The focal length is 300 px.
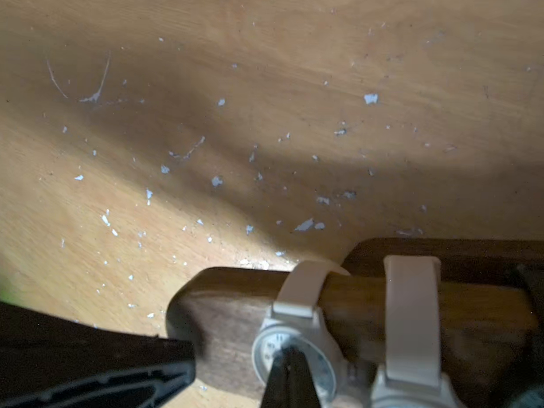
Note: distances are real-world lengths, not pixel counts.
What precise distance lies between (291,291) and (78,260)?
0.888 feet

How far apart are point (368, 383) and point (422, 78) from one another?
14.0 centimetres

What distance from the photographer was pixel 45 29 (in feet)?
0.944

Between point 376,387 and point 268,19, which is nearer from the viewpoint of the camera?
point 376,387

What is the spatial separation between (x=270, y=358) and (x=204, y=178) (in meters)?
0.148

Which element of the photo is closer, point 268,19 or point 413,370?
point 413,370

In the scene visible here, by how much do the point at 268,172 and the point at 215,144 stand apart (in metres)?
0.046

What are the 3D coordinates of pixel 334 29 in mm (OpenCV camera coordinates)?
(37, -96, 174)

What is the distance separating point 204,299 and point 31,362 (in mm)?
53

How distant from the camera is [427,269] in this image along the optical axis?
9.4cm

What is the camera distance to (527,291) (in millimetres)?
85

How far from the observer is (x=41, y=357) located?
3.60 inches

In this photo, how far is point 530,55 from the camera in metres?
0.136

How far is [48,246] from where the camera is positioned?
0.310 m

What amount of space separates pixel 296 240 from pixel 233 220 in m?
0.048

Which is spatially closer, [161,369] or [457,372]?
[457,372]

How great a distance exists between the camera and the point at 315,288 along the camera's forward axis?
10.0 cm

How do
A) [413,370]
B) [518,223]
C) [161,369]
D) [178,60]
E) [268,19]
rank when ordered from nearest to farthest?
[413,370] → [161,369] → [518,223] → [268,19] → [178,60]

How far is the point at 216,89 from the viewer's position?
211 millimetres

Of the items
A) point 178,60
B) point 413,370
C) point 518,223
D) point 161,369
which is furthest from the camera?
point 178,60

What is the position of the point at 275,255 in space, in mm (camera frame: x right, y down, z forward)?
(3, 32, 200)

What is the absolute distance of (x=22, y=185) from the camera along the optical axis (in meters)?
0.322

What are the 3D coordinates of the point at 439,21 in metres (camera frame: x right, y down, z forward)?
(0.087, -0.088, 0.151)
